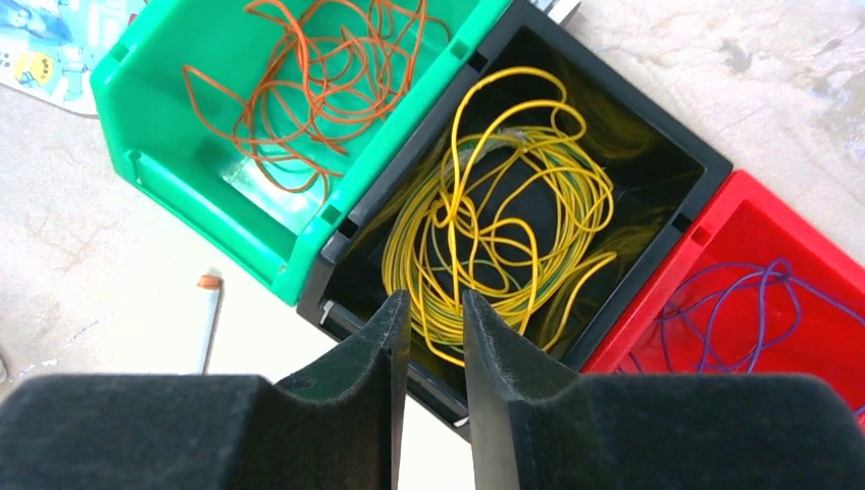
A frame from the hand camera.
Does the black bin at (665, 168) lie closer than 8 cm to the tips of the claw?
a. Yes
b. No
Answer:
b.
